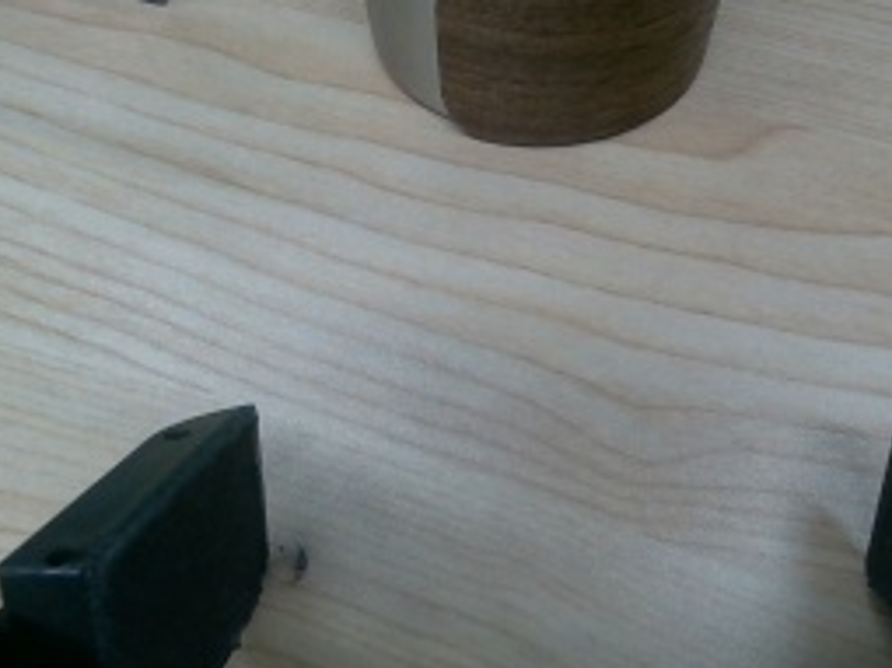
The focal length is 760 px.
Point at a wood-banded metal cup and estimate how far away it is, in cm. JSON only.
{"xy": [540, 71], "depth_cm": 12.4}
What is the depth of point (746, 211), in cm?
13.2
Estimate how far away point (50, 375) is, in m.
0.117
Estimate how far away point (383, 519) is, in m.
0.107
